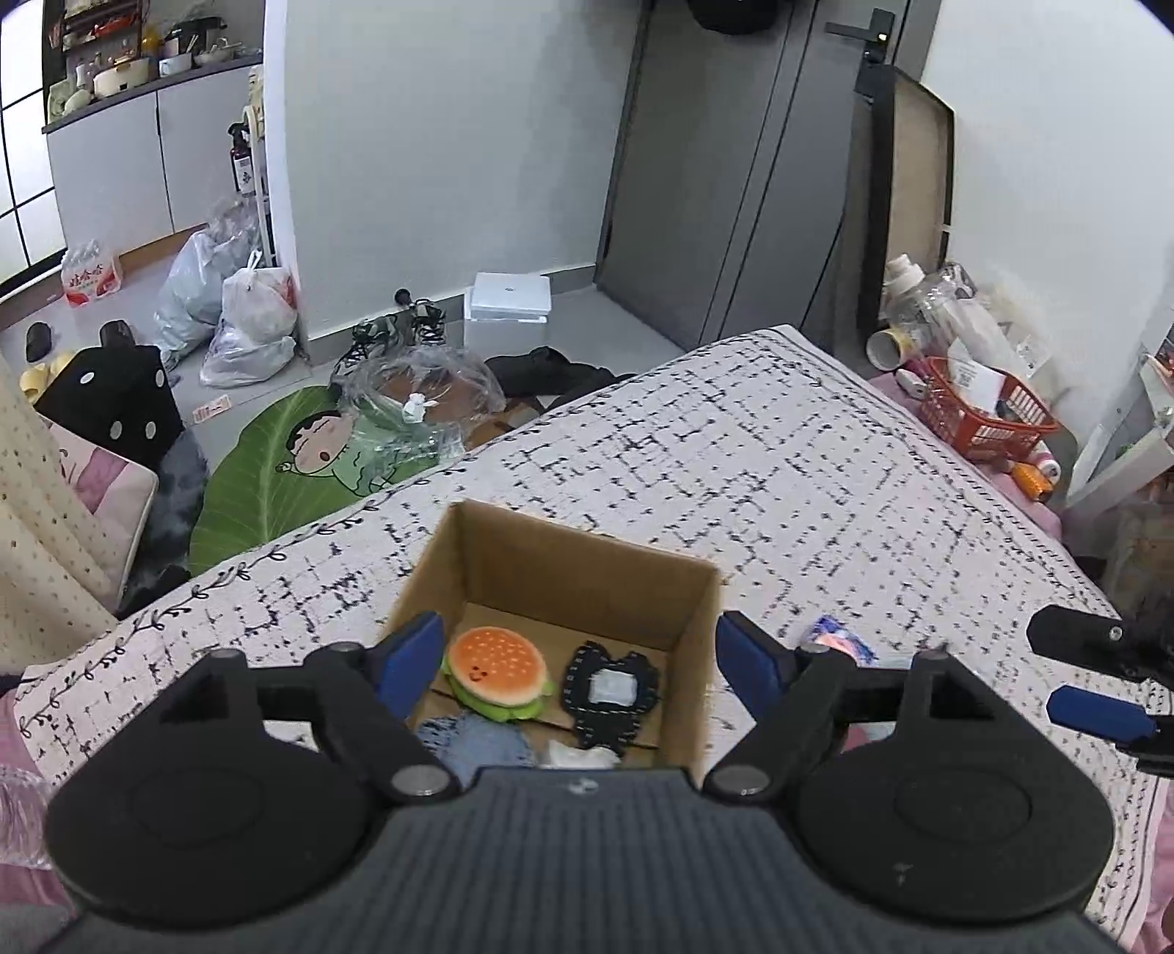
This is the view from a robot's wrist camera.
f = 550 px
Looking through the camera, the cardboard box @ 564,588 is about 321 millimeters away.
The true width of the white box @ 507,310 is 197 millimeters.
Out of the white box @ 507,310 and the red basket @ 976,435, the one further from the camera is the white box.
